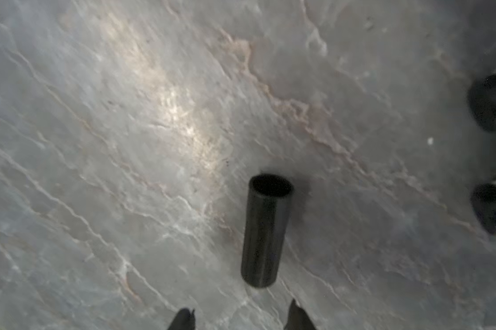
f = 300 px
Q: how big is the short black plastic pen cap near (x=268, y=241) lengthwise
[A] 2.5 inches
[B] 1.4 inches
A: B
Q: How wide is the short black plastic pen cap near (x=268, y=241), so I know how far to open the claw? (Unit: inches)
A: 0.5 inches.
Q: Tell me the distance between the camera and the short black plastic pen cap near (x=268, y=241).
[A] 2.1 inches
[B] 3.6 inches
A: B
